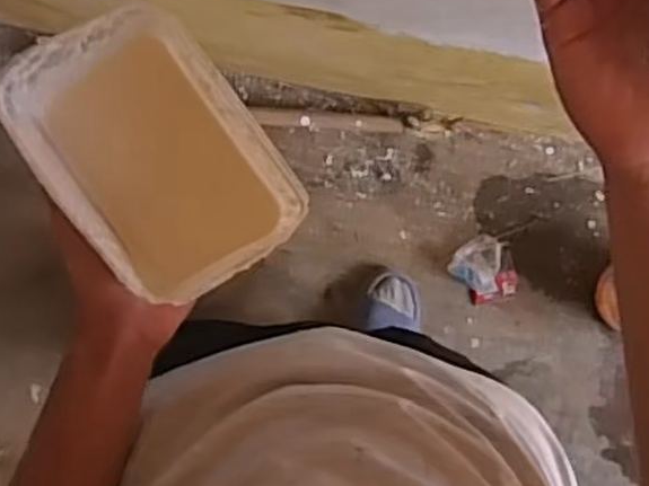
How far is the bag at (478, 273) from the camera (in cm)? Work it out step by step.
Edge pixels: (472, 238), (493, 300)
Real size ≈ 11.7 cm
Apparent size = sqrt((493 - 472)^2 + (300 - 238)^2) = 65 px
Focal length ≈ 840 px
Distance from the camera = focal length * real size / apparent size = 840 * 11.7 / 65 = 151.2 cm
